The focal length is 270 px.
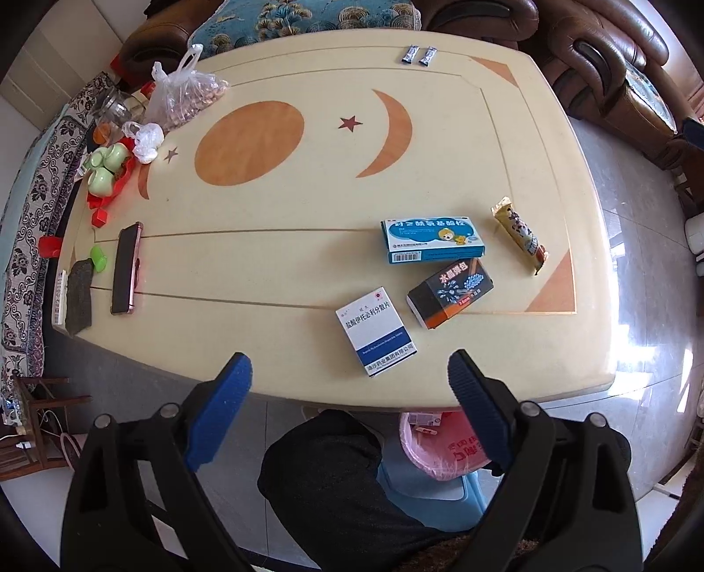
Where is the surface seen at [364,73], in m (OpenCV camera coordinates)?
(0.023, -0.403, 0.405)

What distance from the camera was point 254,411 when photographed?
81.1cm

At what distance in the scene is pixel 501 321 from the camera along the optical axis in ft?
1.001

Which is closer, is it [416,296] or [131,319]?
[416,296]

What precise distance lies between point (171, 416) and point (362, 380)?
0.265 m

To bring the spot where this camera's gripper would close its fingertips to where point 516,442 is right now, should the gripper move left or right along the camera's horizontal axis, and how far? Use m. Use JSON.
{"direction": "right", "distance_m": 0.048}

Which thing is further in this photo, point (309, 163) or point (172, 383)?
point (172, 383)

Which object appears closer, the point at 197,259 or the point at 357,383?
the point at 357,383

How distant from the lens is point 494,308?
30.9 cm

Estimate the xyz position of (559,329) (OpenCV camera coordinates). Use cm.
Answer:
(29.0, 6.5, 29.3)

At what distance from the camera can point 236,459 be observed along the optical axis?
798mm

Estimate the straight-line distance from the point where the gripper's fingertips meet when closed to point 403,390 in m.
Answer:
0.204

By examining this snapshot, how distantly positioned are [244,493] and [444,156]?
1.233 m

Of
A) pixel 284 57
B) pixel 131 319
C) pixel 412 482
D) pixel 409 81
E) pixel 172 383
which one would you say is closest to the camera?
pixel 131 319

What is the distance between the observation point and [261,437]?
0.800 m

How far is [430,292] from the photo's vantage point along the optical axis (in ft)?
0.962

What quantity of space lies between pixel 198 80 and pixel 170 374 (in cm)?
56.1

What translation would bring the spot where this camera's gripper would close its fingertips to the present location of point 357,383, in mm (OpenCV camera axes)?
(6, 84, 178)

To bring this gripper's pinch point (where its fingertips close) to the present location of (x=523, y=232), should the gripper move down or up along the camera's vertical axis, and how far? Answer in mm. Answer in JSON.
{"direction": "up", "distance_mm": 99}

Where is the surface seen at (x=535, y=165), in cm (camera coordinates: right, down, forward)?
(30.2, -19.4, 34.1)

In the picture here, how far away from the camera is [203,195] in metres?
0.379

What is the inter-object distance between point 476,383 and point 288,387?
27.6 centimetres

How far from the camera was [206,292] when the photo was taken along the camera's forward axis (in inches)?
13.65

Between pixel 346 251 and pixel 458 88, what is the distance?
386 millimetres

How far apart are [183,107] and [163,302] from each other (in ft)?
1.344

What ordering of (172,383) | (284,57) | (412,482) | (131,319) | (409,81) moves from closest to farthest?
(131,319), (409,81), (284,57), (412,482), (172,383)

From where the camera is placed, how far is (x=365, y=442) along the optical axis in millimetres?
496
